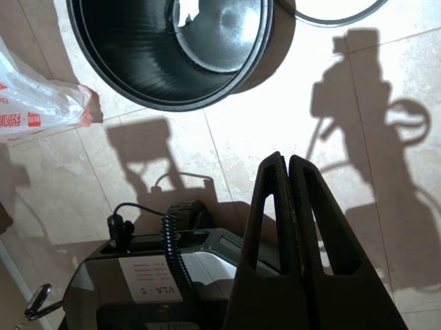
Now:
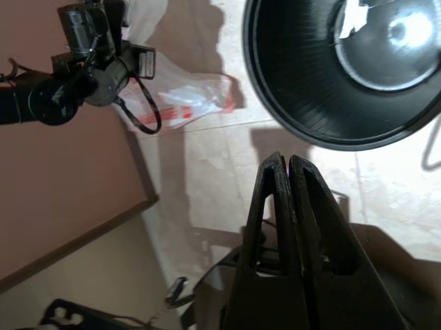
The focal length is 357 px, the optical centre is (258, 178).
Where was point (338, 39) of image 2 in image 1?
[177, 28]
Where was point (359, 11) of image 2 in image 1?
[191, 1]
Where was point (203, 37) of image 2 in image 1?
[38, 35]
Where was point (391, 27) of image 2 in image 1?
[222, 14]
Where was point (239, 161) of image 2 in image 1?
[99, 162]
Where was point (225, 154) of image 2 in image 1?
[84, 157]
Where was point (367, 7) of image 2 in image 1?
out of view
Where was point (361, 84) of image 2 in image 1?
[205, 68]
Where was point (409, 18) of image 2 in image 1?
[235, 6]
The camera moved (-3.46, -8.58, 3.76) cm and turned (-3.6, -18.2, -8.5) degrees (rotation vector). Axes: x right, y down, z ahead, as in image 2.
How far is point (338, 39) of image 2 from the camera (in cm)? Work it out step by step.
Same point in image 1: (177, 28)
Lens distortion: small
With the camera's turn undone = (177, 28) rotated by (3.6, 18.2, 8.5) degrees = (316, 1)
Shift in y = 1 - 39 = -38 px
Pixels from centre = 1 - 178 = -177 px
Depth = (focal length × move down - pixels from centre × move ahead) / shift = (357 × (-8.58) - (-177) × 3.76) / (-38) = (-3063.06 - (-665.52)) / (-38) = -2397.54 / (-38) = 63.1 cm
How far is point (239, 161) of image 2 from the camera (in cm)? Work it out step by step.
Same point in image 1: (99, 162)
Lens distortion: small
With the camera's turn undone = (99, 162) rotated by (3.6, 18.2, 8.5) degrees = (226, 128)
Shift in y = 128 - 161 = -33 px
Pixels from centre = 128 - 178 = -50 px
Depth = (focal length × move down - pixels from centre × move ahead) / shift = (357 × (-8.58) - (-50) × 3.76) / (-33) = (-3063.06 - (-188)) / (-33) = -2875.06 / (-33) = 87.1 cm
